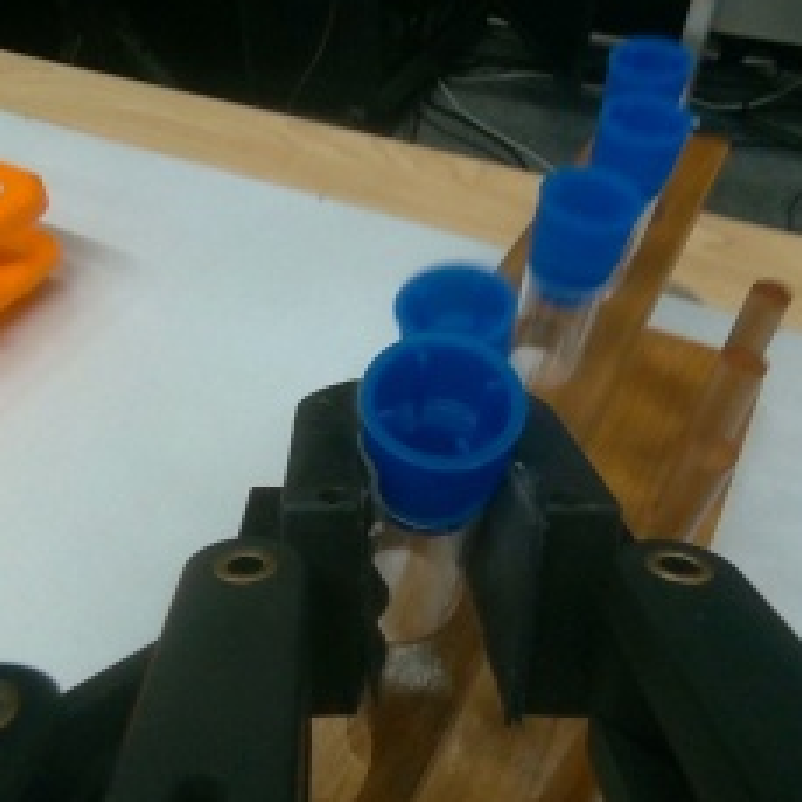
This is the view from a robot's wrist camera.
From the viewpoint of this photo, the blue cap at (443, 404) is 9 cm away.
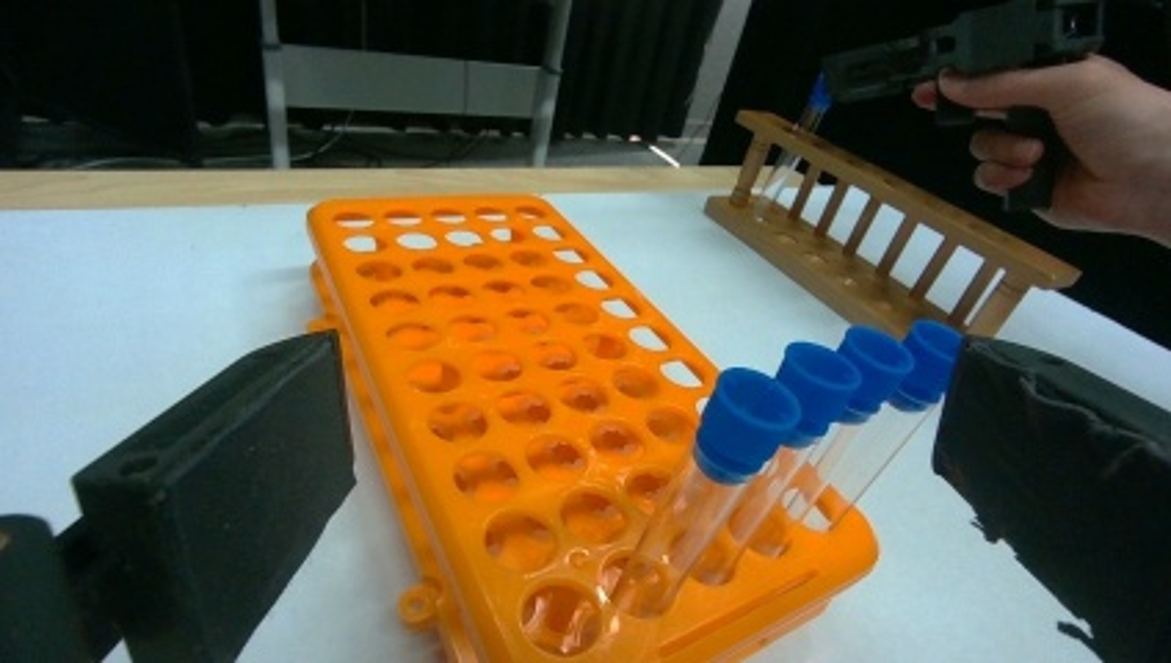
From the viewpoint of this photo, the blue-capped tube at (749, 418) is 11 cm away.
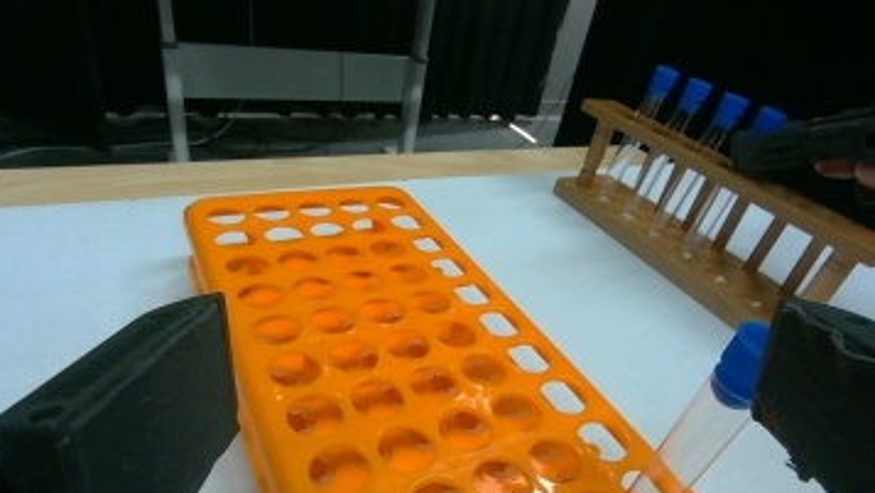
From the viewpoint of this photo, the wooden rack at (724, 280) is 38 cm away.
